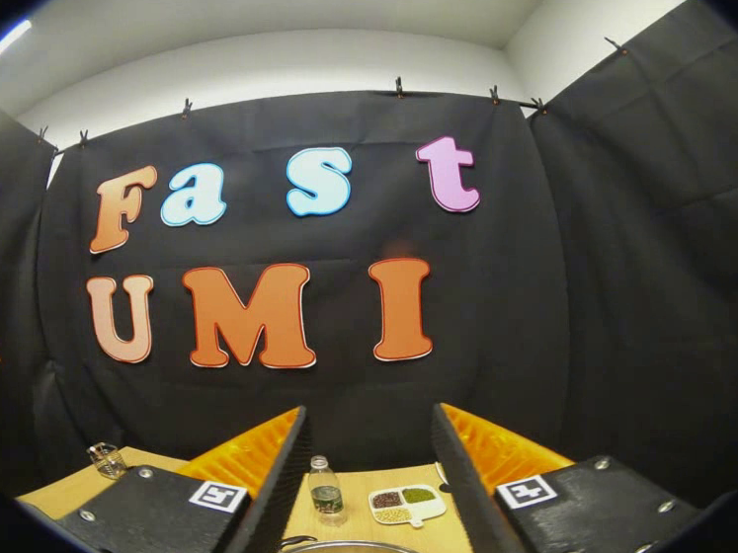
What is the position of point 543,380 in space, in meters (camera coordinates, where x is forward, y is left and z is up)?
(0.806, -0.529, -0.360)

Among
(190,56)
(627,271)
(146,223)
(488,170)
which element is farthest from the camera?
(190,56)

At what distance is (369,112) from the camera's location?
88.4cm

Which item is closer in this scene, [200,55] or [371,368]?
[371,368]

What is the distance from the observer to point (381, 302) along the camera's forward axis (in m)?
0.817

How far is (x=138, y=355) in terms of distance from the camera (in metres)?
0.704

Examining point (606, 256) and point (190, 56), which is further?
point (190, 56)

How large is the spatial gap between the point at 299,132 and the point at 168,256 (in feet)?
1.845

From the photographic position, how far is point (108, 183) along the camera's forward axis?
739 mm

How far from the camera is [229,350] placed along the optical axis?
2.452 ft

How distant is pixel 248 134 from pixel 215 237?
384 millimetres

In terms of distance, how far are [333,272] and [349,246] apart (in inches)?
3.34

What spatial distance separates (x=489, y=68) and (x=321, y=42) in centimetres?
120.2

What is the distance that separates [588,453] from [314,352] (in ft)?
2.977

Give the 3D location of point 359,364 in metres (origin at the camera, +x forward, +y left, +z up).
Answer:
(0.792, 0.025, -0.261)

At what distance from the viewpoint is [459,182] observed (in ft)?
2.895

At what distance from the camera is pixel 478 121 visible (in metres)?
0.947

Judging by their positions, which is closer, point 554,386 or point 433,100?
point 554,386

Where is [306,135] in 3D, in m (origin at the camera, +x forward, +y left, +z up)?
(0.848, 0.186, 0.476)

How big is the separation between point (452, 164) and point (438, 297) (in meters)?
0.461

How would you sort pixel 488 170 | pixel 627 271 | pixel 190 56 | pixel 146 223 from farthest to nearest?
pixel 190 56
pixel 488 170
pixel 146 223
pixel 627 271

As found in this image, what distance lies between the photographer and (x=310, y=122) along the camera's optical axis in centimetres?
85.7

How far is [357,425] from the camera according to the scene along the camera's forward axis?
0.778 metres
